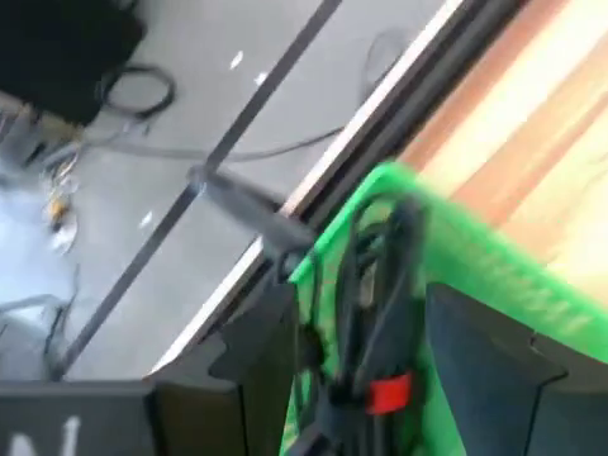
* **Image up/down needed from the tool axis for the red tag:** down
* **the red tag lateral offset from jaws (cm; positive means right):** 1.2
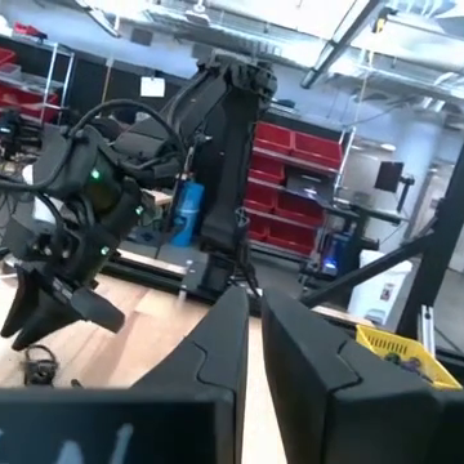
* **Image up/down needed from the tool axis for the dark block at (40,373):** down
* **the dark block at (40,373) lateral offset from jaws (cm; positive means right):** -19.5
